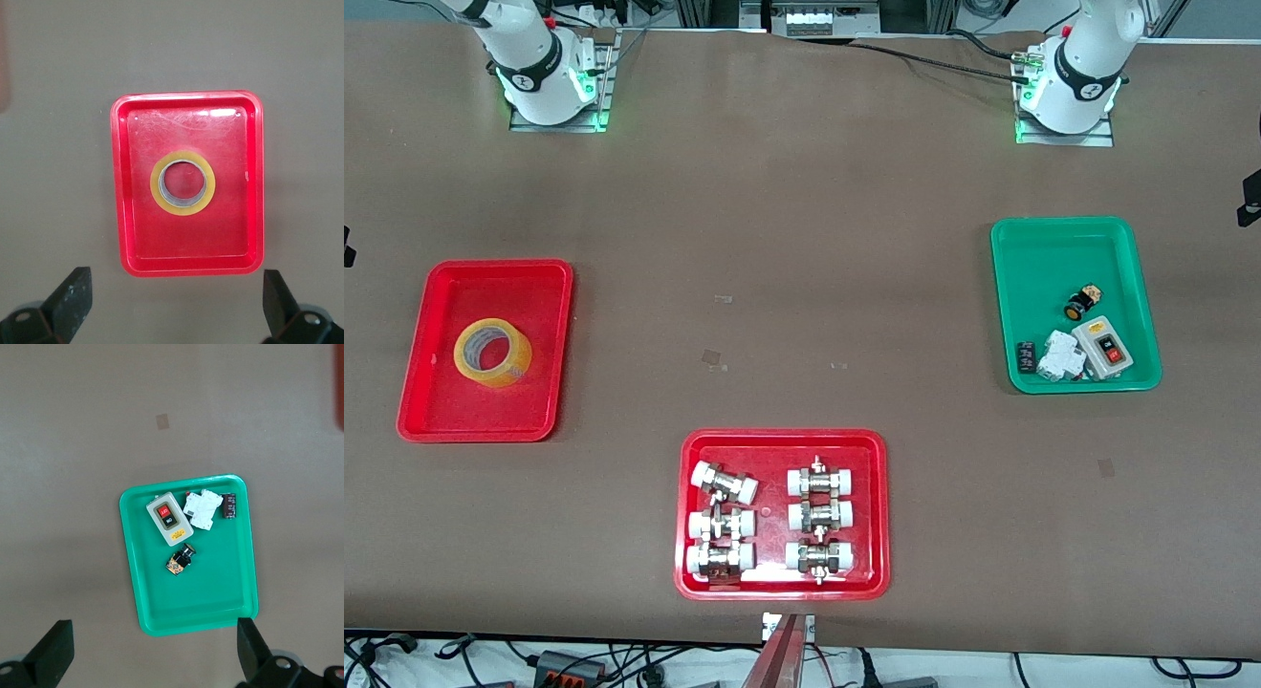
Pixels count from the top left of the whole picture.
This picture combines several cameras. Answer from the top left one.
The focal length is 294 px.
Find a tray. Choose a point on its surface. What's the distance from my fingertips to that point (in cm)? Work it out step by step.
Where the fingertips would meet: at (180, 276), depth ≈ 16.4 cm
Tray: at (145, 237), depth ≈ 56.1 cm
Ahead = object depth - fingertip depth = 56.1 - 16.4 = 39.7 cm
Right of the fingertips ≈ -9.4 cm
Down from the fingertips ≈ 6.9 cm
Straight-line distance = √(ahead² + right² + down²) = √(39.7² + (-9.4)² + 6.9²) = 41.4 cm
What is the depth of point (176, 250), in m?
0.565
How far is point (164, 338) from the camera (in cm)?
58.9
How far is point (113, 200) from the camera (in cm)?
55.6
